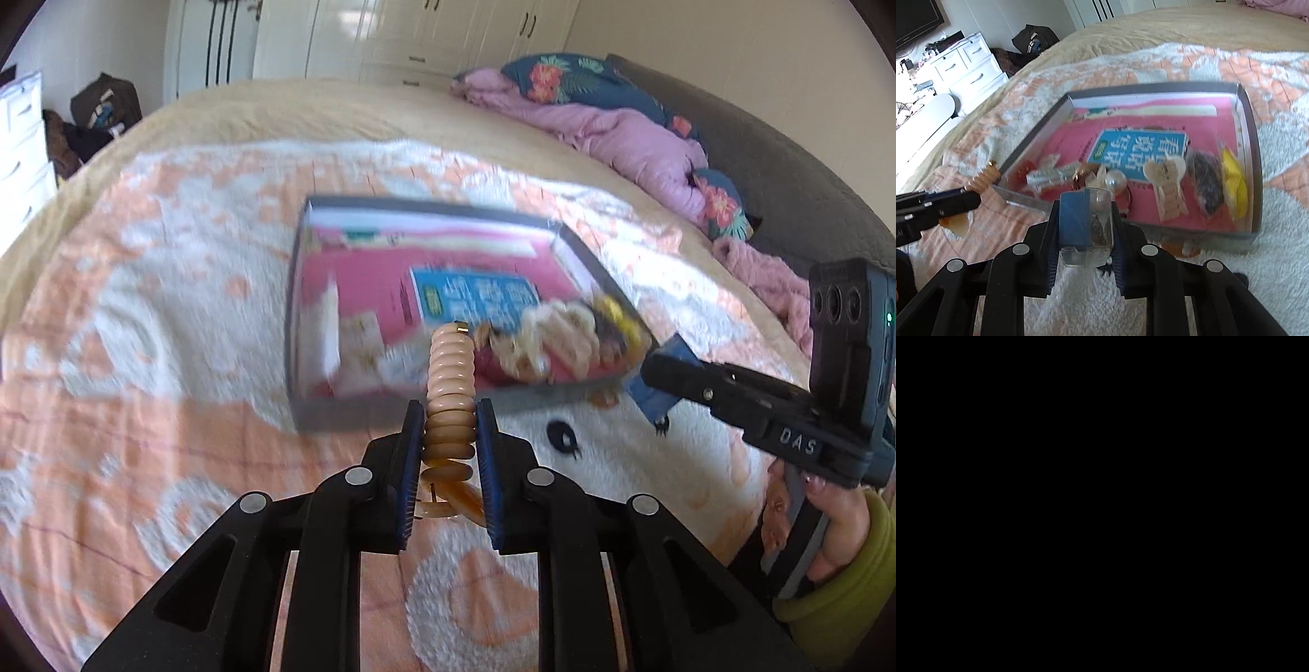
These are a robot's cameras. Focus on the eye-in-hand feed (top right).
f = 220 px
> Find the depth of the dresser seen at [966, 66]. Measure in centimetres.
120.9
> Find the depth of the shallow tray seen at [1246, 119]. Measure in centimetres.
22.0
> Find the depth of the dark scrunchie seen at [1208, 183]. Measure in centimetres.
17.2
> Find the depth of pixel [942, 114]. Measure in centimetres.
106.5
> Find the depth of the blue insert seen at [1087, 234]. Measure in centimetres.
9.2
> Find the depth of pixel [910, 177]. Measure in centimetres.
48.7
